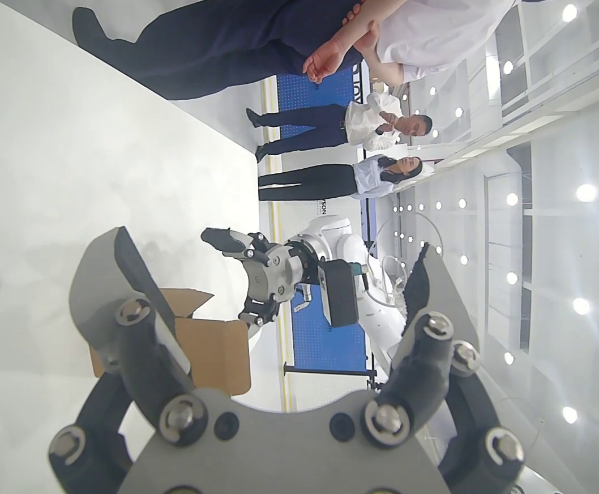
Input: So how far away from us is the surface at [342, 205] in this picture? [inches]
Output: 123.1 in.
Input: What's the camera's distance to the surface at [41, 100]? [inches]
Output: 8.3 in.
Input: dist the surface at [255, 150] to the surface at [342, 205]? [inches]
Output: 45.7 in.
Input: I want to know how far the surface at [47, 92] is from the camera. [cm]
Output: 21.6 cm.
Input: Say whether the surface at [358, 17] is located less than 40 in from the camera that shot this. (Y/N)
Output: Y.
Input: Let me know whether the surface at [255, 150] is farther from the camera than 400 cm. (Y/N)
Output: N.
